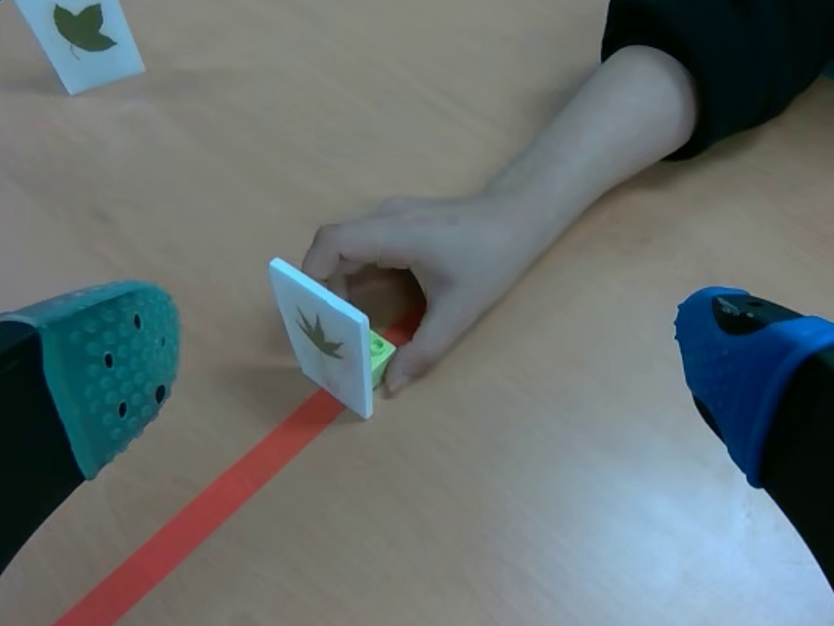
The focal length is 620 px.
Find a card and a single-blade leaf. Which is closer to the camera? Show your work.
Card: pixel (326, 337), depth ~ 30.5 cm
Single-blade leaf: pixel (79, 22), depth ~ 44.3 cm
Comparison: 30.5 < 44.3
Closer to the camera: card
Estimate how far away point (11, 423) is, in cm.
8.0
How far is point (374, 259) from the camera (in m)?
0.348
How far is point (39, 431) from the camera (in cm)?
8.4
